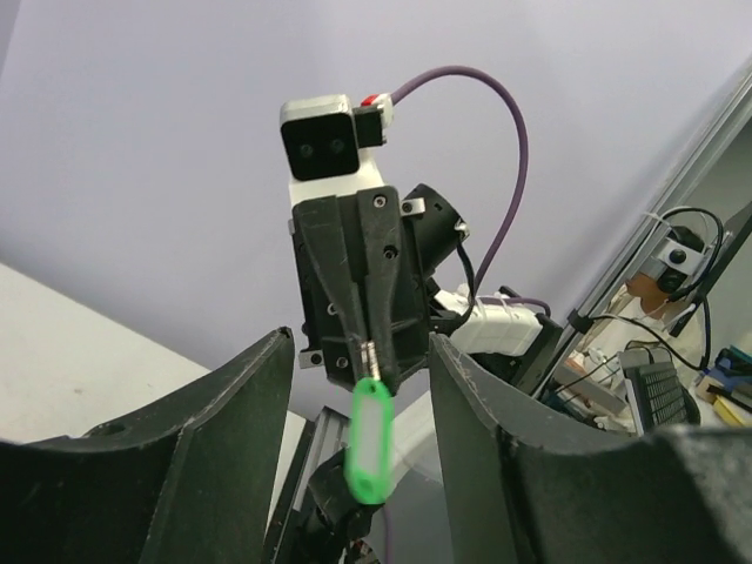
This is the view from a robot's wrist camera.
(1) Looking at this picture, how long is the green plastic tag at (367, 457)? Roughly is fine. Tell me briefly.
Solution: The real-world length of the green plastic tag at (367, 457) comes to approximately 49 mm.
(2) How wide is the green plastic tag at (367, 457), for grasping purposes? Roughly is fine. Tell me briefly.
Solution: Edge to edge, the green plastic tag at (367, 457) spans 15 mm.
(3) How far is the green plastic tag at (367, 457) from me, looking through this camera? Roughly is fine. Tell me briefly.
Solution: From the lens, the green plastic tag at (367, 457) is about 169 mm away.
